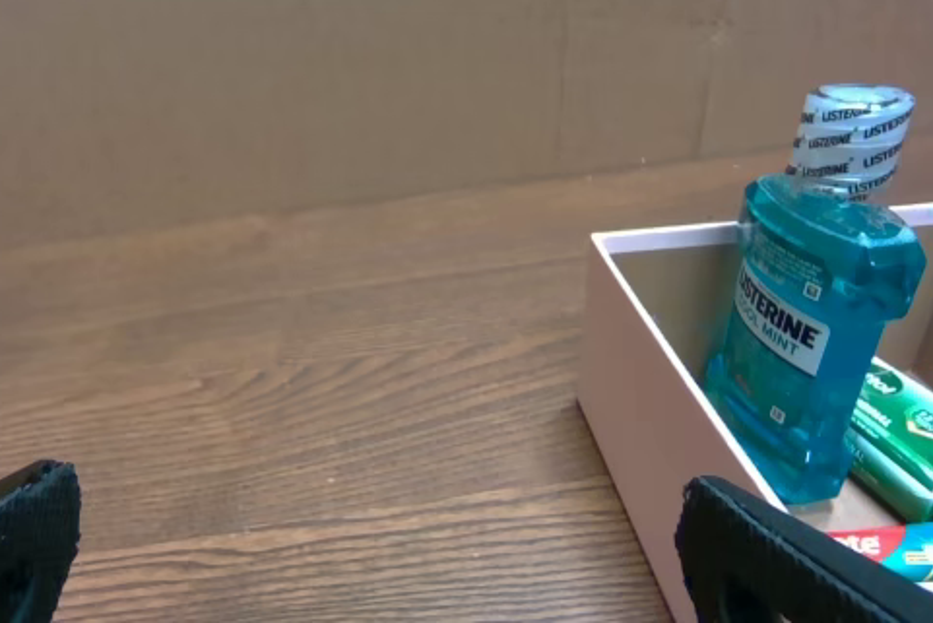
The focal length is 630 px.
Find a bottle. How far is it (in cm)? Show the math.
Position in the image: (833, 257)
Edges: (737, 272), (906, 309)
Span in the image = sqrt((906 - 737)**2 + (309 - 272)**2) = 173 px
True span ~ 6.3 cm
Distance = focal length * true span / span in the image = 630 * 6.3 / 173 = 22.9 cm
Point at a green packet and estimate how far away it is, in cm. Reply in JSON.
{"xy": [924, 449], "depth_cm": 26.2}
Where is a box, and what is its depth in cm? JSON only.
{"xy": [660, 282], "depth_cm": 30.7}
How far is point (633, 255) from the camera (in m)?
0.298
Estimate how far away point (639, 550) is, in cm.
26.6
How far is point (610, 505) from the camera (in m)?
0.287
